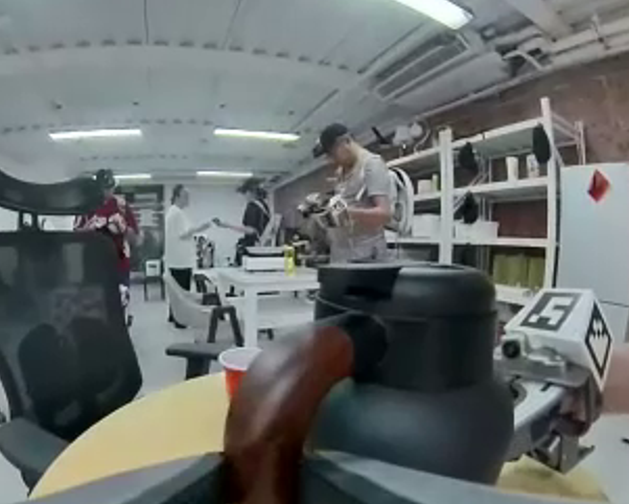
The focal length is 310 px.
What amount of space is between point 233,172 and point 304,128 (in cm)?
135.5

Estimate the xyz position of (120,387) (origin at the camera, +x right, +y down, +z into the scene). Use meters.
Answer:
(-0.590, 0.410, 0.790)

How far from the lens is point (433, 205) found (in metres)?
3.345

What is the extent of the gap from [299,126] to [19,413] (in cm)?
502.2

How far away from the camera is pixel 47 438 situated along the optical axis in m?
0.352

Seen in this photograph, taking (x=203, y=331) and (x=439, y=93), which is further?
(x=439, y=93)

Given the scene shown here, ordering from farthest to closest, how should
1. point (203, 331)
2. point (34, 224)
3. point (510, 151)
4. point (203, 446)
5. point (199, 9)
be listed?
point (510, 151) > point (199, 9) > point (203, 331) > point (34, 224) > point (203, 446)

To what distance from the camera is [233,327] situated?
5.117 feet

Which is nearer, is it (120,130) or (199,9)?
(199,9)

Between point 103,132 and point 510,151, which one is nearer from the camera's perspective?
point 510,151

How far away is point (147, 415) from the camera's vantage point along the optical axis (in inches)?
13.18

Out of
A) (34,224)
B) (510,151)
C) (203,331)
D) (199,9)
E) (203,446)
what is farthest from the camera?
(510,151)

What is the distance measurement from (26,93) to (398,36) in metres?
3.974

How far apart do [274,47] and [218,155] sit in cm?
246.9

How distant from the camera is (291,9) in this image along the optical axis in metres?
2.357

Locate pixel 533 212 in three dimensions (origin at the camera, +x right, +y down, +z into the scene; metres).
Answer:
(1.997, -0.401, 2.694)

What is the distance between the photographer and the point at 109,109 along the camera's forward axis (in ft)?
11.750

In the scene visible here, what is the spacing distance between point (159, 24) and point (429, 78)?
2.542 metres

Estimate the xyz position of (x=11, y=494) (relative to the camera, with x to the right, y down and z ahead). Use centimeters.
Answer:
(-117.0, 93.7, 66.0)

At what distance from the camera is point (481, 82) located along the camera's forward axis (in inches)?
118.08

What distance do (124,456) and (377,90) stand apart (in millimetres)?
3921

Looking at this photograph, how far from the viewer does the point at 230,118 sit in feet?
14.848

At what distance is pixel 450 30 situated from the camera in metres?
2.396
